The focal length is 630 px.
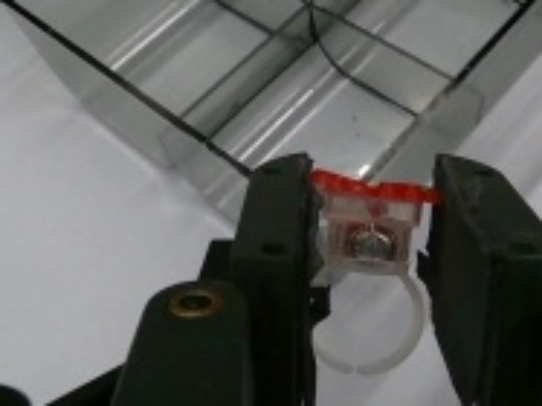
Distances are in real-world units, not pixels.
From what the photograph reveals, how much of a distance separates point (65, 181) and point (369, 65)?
0.333 ft

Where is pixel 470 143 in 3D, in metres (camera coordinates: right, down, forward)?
(0.060, -0.018, 0.184)

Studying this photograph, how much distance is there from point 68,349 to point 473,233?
0.13 m

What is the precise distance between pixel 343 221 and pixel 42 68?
6.88 inches

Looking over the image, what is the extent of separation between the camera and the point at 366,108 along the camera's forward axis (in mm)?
195

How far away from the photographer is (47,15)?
20.5cm

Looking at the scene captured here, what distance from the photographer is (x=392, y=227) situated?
92 mm

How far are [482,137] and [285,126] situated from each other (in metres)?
0.06

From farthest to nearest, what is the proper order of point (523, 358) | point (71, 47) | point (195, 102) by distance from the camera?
point (195, 102)
point (71, 47)
point (523, 358)

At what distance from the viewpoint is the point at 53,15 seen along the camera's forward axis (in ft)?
0.68

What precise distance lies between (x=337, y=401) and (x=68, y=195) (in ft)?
0.34

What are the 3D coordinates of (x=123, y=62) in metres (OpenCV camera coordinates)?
(-0.051, -0.049, 0.225)

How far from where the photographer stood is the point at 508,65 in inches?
6.60

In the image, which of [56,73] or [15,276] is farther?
[56,73]

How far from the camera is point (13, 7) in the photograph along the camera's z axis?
181 millimetres

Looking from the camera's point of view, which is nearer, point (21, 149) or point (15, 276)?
point (15, 276)

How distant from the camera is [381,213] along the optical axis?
91 millimetres

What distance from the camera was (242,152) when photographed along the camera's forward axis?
19.7 centimetres

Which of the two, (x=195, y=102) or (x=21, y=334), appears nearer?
(x=21, y=334)

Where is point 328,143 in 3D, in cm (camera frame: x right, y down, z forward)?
(1.8, -1.8, 19.2)

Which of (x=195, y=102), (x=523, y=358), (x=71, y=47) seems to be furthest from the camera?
(x=195, y=102)

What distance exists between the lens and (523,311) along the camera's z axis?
0.244ft

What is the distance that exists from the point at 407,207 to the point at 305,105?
115 mm
